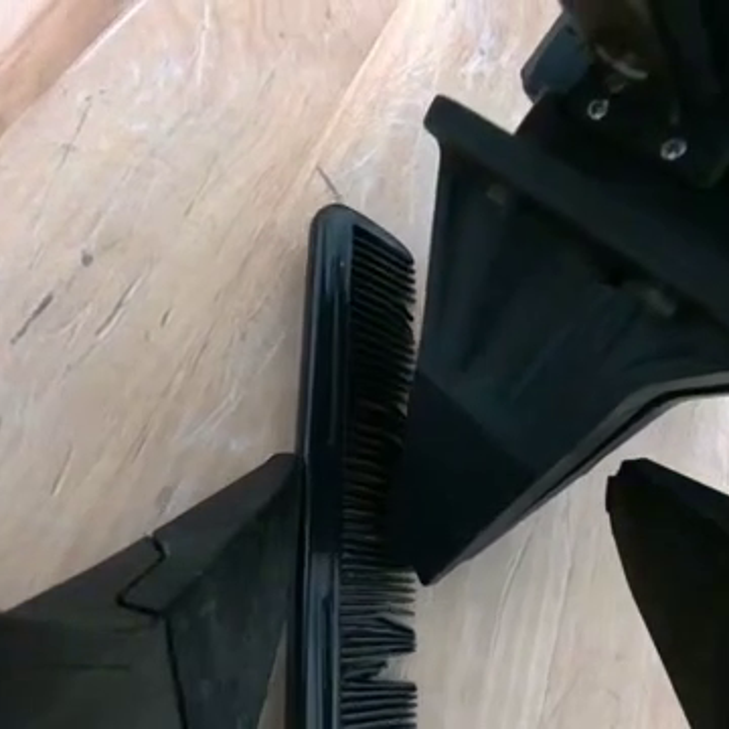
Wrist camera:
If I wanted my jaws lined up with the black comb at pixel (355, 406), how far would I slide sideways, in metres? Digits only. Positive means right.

-0.017

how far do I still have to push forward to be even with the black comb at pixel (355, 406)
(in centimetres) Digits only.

1.0

